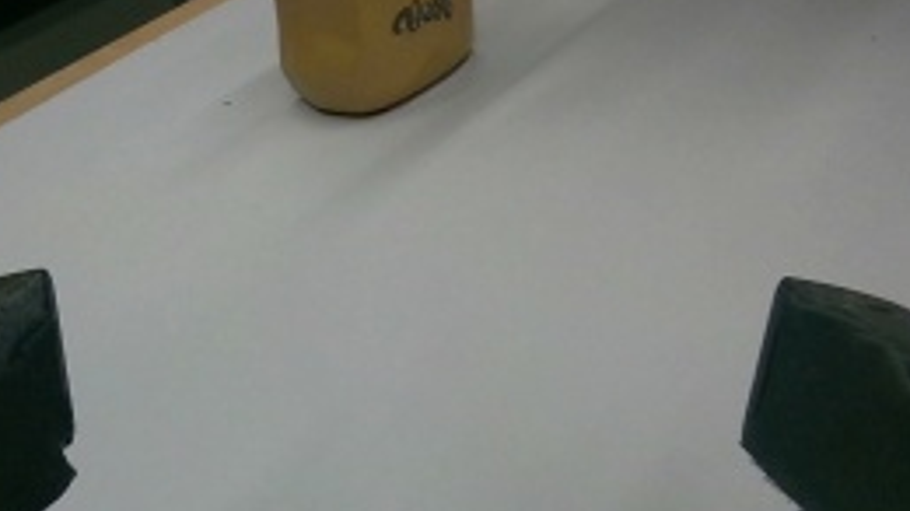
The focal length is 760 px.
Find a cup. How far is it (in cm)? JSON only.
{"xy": [372, 15], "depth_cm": 28.4}
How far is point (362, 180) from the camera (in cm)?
27.6
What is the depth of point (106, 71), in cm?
43.0
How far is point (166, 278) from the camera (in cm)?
25.9
